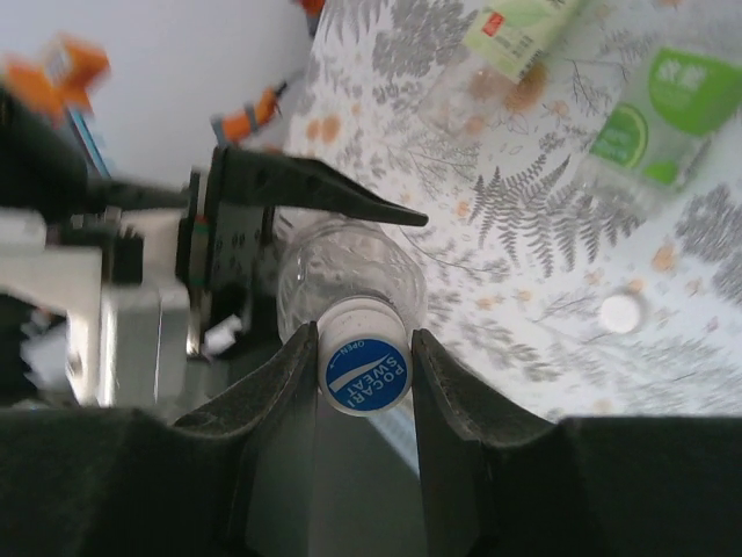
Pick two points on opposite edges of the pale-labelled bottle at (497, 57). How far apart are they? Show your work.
Real size ≈ 6.1 cm
Endpoints: (466, 33), (523, 77)
Size in pixels = √((523 - 466)² + (77 - 33)²) = 72 px
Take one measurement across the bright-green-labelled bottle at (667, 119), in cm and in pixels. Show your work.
Real size ≈ 6.2 cm
Endpoints: (624, 91), (708, 146)
Size in pixels = √((708 - 624)² + (146 - 91)²) = 100 px
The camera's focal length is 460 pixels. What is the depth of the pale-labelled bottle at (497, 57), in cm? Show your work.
Distance = focal length × real size / size in pixels = 460 × 6.1 / 72 = 39.0 cm
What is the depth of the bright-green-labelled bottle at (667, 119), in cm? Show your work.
Distance = focal length × real size / size in pixels = 460 × 6.2 / 100 = 28.5 cm
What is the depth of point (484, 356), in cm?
42.9
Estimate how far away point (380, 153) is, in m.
0.541
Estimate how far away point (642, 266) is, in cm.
33.3
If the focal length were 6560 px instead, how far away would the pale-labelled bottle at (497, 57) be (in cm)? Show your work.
Distance = focal length × real size / size in pixels = 6560 × 6.1 / 72 = 555.8 cm
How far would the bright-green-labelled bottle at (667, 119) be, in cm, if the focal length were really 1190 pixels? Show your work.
Distance = focal length × real size / size in pixels = 1190 × 6.2 / 100 = 73.8 cm
